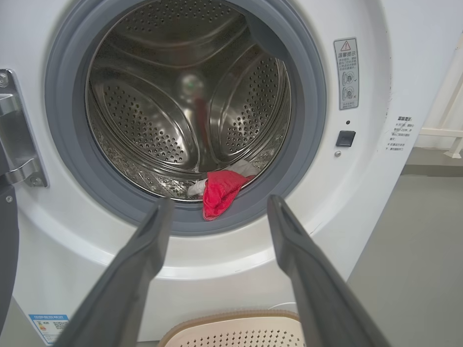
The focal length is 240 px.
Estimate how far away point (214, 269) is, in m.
0.416
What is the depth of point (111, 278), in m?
0.069
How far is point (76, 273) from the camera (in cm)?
37.4
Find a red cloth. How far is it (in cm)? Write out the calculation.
Location: (225, 182)
Edges: (206, 184), (231, 203)
Apparent span = √((231 − 206)² + (203 − 184)²) = 31 px
Actual span ≈ 5.3 cm
Distance = focal length × actual span / apparent span = 240 × 5.3 / 31 = 41.0 cm
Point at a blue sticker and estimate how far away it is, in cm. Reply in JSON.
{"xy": [49, 324], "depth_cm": 43.8}
